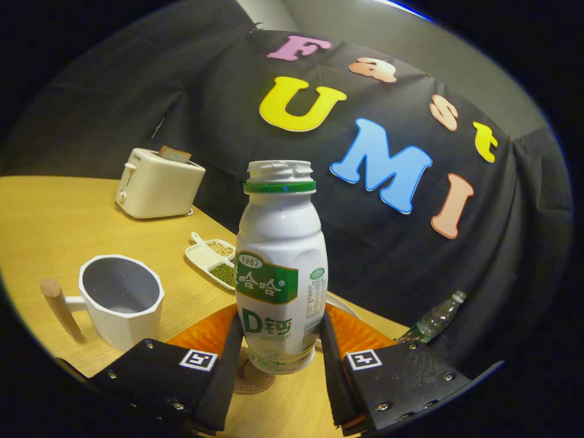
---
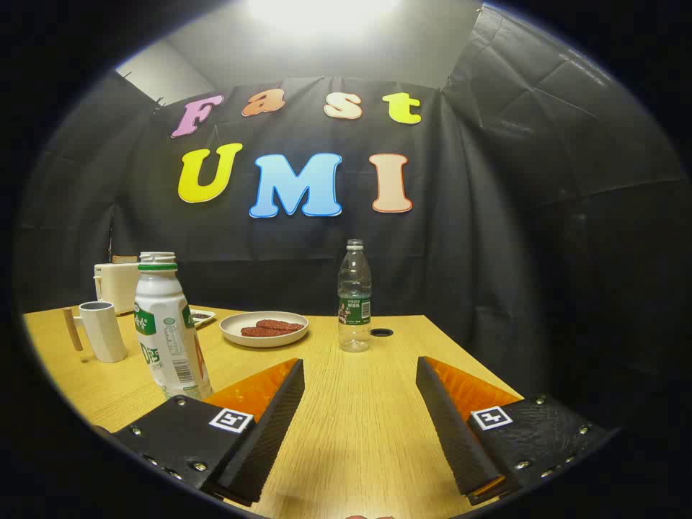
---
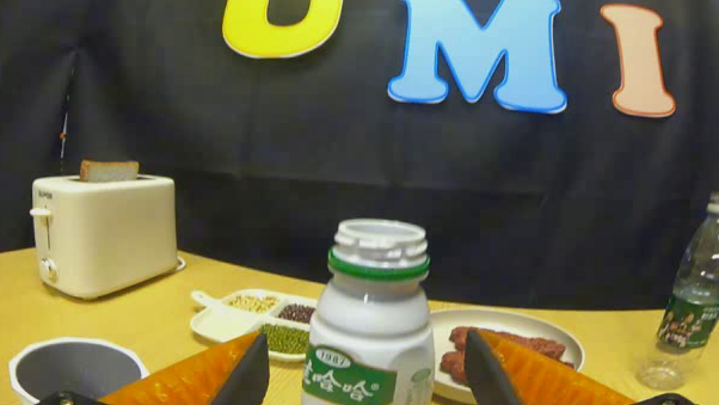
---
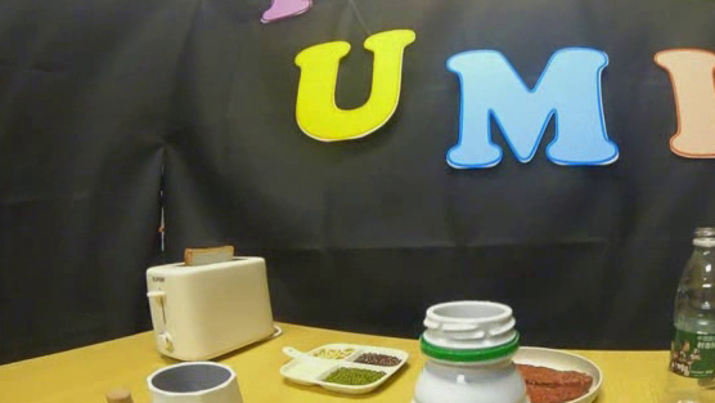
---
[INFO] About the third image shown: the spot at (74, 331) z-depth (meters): 0.372
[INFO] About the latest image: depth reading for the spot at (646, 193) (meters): 0.724
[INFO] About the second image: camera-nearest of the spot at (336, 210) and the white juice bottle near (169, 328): white juice bottle near (169, 328)
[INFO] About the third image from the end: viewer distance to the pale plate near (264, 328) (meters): 0.507
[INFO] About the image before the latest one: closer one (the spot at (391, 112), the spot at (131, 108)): spot at (391, 112)
